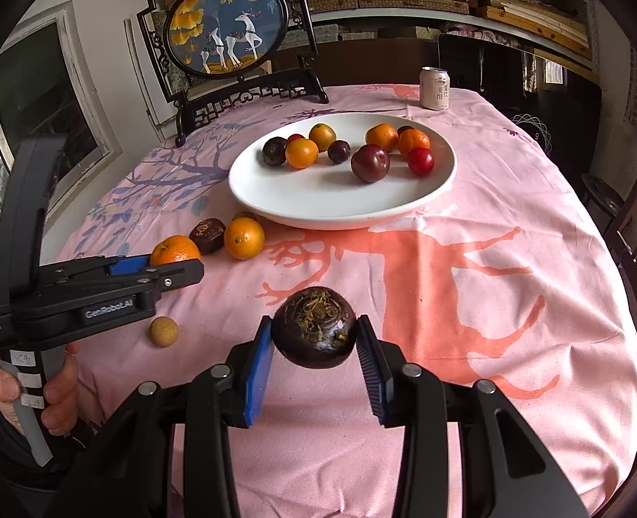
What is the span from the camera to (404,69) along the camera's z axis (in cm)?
88.4

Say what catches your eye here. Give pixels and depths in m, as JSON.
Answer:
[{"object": "drink can", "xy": [435, 89], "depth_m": 0.382}, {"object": "dark round fruit", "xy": [314, 328], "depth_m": 0.106}]

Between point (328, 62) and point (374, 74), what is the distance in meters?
0.232

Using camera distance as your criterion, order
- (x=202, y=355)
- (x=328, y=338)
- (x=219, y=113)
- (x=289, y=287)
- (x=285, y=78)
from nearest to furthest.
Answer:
(x=328, y=338) → (x=202, y=355) → (x=289, y=287) → (x=285, y=78) → (x=219, y=113)

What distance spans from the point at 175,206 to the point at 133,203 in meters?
0.146

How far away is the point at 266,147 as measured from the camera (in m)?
0.301

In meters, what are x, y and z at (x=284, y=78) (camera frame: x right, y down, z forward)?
(-0.083, -0.447, 0.515)

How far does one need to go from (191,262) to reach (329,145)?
0.679 ft

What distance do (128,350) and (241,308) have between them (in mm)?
118

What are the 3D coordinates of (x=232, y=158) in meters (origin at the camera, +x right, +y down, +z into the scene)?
(-0.136, -0.159, 0.367)

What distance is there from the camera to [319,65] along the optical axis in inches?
39.02

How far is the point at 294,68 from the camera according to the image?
49.9 centimetres

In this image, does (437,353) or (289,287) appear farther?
(289,287)

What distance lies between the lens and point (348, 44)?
876mm

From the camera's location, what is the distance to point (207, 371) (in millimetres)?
74

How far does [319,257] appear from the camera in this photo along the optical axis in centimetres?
20.8

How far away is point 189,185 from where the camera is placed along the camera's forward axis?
1.118 ft

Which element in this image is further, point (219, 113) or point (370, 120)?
point (219, 113)
